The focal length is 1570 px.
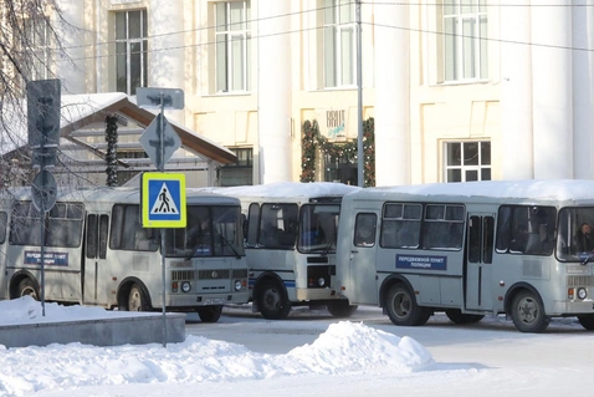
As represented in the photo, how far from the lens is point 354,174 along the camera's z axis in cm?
4665

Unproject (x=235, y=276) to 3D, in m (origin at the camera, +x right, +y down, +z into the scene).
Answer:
(-1.12, 1.43, 28.72)

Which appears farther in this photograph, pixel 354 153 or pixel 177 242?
pixel 354 153

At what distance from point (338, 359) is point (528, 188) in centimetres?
859

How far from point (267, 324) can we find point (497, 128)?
56.5 feet

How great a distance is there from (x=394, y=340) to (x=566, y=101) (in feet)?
76.6

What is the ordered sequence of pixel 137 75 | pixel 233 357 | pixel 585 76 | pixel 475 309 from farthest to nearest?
pixel 137 75 > pixel 585 76 > pixel 475 309 > pixel 233 357

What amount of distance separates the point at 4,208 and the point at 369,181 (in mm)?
17162

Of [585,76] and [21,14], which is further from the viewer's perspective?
[585,76]

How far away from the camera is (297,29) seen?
1862 inches

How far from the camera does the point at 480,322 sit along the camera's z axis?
28678 mm

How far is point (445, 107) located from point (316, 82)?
15.0 feet

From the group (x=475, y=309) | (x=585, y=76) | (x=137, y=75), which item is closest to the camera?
(x=475, y=309)

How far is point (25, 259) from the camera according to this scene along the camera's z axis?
1254 inches

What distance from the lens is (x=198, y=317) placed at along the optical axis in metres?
30.5

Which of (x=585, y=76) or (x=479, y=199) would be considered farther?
(x=585, y=76)

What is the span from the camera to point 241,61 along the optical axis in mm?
49067

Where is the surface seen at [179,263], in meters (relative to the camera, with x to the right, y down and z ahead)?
(-2.10, 1.16, 28.28)

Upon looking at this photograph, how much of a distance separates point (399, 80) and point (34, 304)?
23634mm

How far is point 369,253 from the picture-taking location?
2868cm

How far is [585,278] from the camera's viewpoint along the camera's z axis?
25422 mm

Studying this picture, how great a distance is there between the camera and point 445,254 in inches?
1072

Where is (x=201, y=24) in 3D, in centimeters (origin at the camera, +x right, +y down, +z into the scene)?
(-298, -546, 4943)
